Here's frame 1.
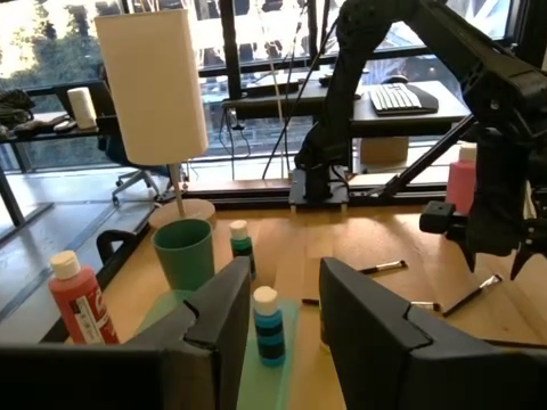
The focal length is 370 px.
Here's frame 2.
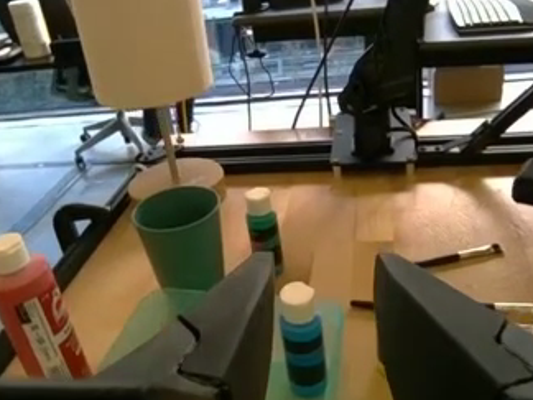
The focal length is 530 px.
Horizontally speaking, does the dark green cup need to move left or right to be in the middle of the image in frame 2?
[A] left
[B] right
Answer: B
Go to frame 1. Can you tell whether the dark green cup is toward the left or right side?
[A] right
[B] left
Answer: B
